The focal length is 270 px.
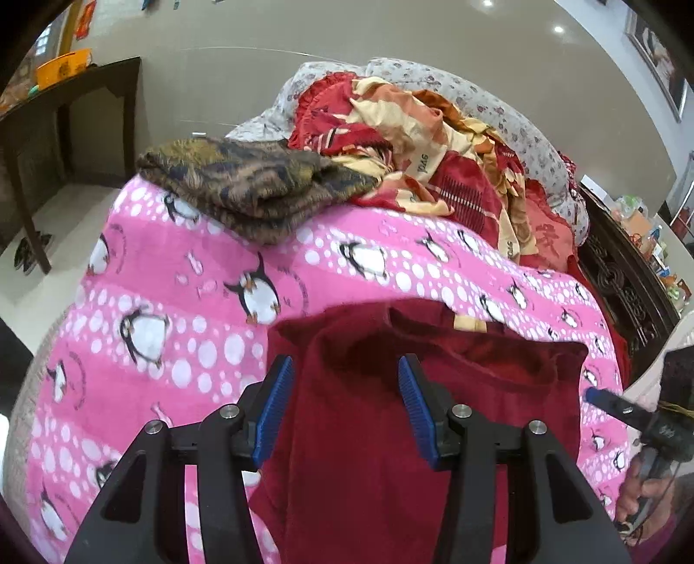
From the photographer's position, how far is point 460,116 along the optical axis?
0.61 meters

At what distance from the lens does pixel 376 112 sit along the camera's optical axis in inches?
18.79

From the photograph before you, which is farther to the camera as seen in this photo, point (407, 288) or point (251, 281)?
point (407, 288)

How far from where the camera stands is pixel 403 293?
10.22 inches

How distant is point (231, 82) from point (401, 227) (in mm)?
1163

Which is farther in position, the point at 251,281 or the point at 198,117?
the point at 198,117

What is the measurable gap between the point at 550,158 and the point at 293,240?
102.3cm

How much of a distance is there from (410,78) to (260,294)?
792 millimetres

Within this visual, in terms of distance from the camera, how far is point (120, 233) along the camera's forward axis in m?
0.19

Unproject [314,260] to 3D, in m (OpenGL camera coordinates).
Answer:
(-0.029, 0.027, -0.240)

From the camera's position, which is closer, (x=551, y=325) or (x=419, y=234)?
(x=419, y=234)

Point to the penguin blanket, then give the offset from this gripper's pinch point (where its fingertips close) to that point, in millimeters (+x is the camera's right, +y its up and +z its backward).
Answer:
[174, 313], offset (-150, 16, -67)

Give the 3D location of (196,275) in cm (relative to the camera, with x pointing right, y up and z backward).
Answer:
(-13.3, 1.4, -21.1)

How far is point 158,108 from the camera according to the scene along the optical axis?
862 mm

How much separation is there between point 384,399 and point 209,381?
14.1 centimetres

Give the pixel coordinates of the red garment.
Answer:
[391,434]

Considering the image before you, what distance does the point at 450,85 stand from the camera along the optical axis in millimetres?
604

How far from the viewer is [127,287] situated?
18.7cm

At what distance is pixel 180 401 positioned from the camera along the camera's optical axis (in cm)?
17.0
